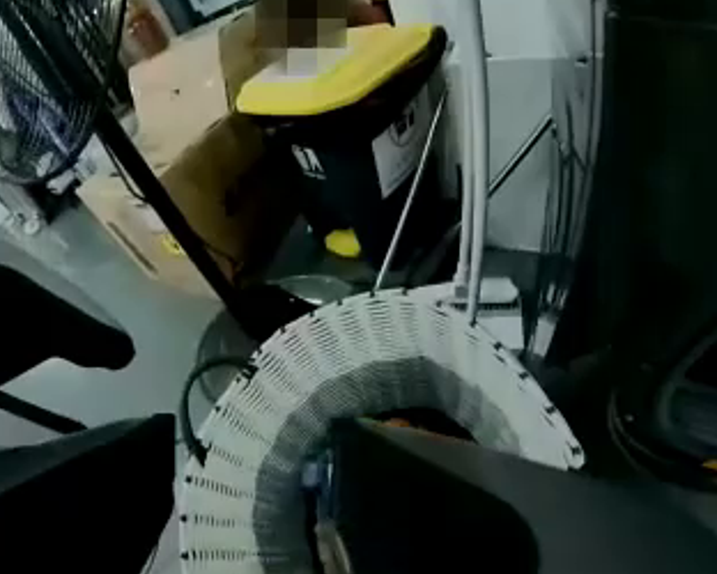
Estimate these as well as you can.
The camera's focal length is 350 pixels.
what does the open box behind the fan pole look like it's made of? cardboard
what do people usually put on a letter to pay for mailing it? a postage stamp
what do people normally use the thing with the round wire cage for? blowing air to cool people down
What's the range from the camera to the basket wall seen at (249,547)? roughly 0.374m
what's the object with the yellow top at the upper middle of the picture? a wheelie bin
